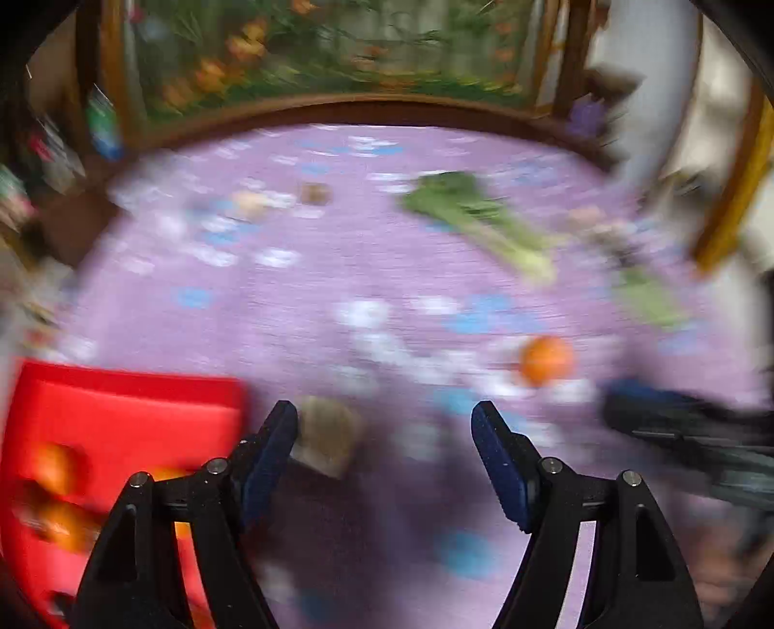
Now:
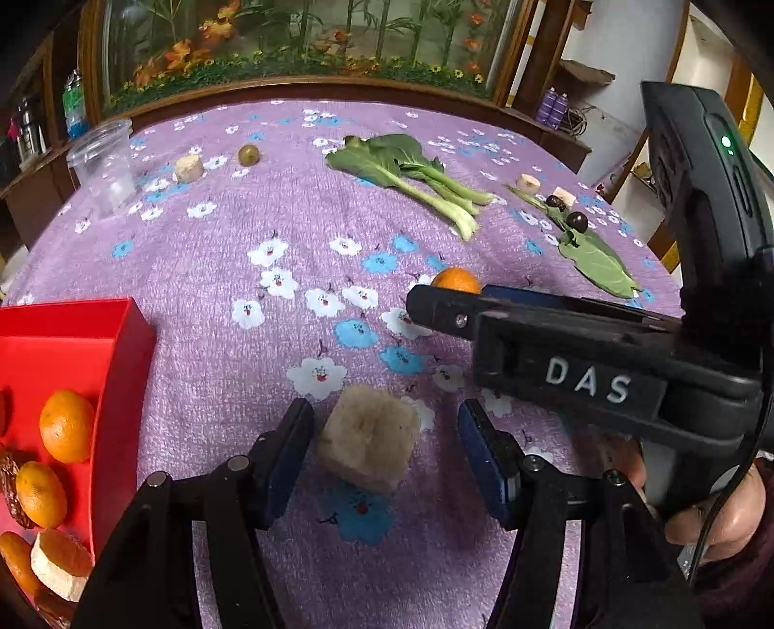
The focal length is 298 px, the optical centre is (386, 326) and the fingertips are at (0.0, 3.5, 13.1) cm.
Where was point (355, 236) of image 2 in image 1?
[444, 292]
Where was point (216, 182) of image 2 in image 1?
[289, 224]
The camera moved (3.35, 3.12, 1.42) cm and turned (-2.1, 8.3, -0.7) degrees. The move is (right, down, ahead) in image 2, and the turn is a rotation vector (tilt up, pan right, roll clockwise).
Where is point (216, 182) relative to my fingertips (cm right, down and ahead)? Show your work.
Match in image 1: (289, 224)
Lens distortion: too large to triangulate
Depth ≈ 22.6 cm
Right of the camera ≈ -16.1 cm
Down from the camera ≈ -13.7 cm
From the fingertips = (right, down, depth) - fingertips = (-16.1, -13.7, 22.6) - (0.0, 3.5, 13.1) = (-16.1, -17.2, 9.5) cm
If I closed now, would that point be between the fingertips? no
